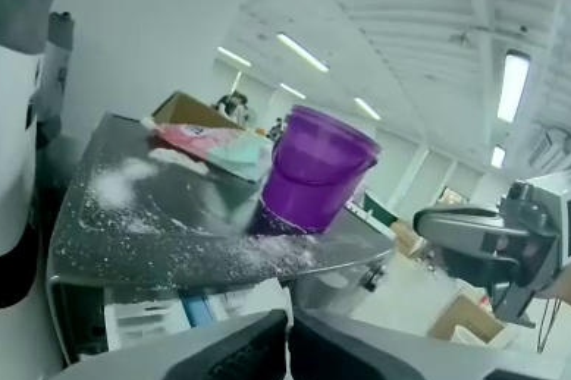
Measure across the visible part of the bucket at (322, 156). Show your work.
True span ≈ 13.1 cm
Edges: (275, 152), (352, 191)
Span in the image = √((352 − 275)² + (191 − 152)²) = 86 px
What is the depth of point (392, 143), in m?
5.58
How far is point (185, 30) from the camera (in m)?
1.09
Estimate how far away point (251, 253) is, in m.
0.22
